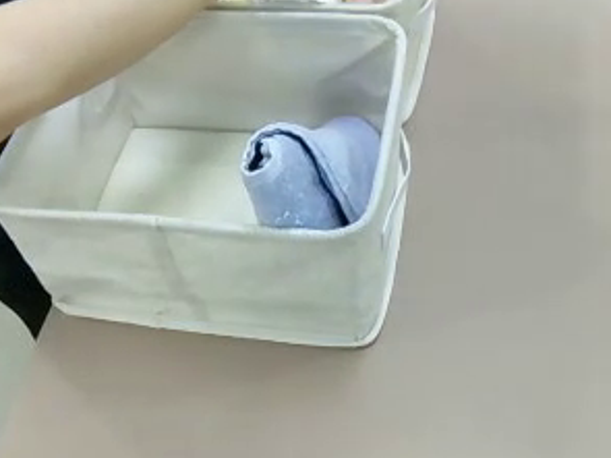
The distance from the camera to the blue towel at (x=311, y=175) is 517 millimeters.
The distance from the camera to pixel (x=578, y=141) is 663 millimeters.
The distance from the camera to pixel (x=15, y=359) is 1607 millimeters.
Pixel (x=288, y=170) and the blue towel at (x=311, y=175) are 20 millimeters apart.
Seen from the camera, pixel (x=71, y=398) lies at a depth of 564 millimeters.
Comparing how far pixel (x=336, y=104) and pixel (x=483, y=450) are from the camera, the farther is pixel (x=336, y=104).
